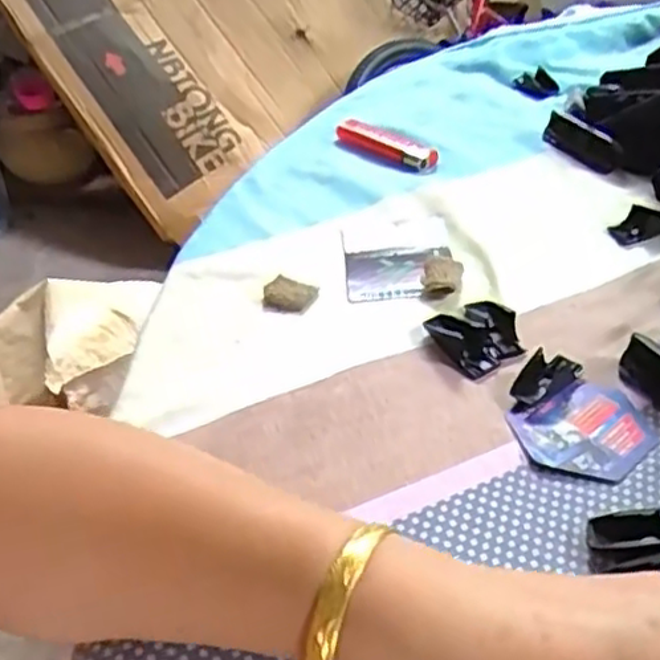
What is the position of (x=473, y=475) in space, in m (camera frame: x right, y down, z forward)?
(0.061, 0.061, 0.332)

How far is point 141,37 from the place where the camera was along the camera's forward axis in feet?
7.046

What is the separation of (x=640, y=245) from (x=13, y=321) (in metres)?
1.348

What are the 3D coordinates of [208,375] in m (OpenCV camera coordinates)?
(-0.059, 0.023, 0.397)

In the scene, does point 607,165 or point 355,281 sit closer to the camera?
point 355,281

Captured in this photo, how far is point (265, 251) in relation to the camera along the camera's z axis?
0.478 meters

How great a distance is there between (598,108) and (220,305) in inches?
12.58

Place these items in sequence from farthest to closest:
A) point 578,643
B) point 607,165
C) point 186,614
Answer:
1. point 607,165
2. point 186,614
3. point 578,643

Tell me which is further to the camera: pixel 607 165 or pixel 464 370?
pixel 607 165

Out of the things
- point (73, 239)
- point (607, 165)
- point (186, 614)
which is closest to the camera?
point (186, 614)

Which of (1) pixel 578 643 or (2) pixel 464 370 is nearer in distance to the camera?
(1) pixel 578 643

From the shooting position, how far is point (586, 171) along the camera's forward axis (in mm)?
547

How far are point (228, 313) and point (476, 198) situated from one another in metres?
0.188

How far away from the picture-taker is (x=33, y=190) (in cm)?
254.0

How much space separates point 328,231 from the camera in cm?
49.4

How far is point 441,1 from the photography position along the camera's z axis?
2.265m

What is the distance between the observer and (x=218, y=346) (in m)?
0.417

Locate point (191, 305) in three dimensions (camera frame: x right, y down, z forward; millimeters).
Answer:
(-74, -13, 441)

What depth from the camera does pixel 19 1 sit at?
2.232 metres

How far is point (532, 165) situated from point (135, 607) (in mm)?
410

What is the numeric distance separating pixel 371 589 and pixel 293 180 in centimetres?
39.2

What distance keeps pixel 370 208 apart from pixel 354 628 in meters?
0.349

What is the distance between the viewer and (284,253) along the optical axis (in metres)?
0.471
